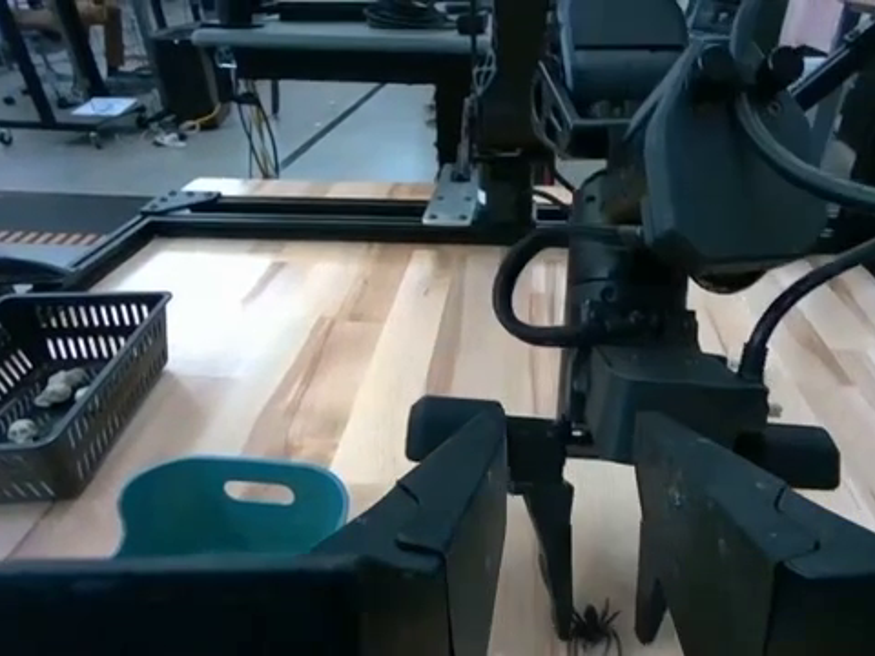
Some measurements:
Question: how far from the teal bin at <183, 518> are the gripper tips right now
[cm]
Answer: 24.4

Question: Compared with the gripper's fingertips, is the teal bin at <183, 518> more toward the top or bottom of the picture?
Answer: bottom

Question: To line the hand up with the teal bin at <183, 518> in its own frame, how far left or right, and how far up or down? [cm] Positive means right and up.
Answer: (-16.8, -11.9)

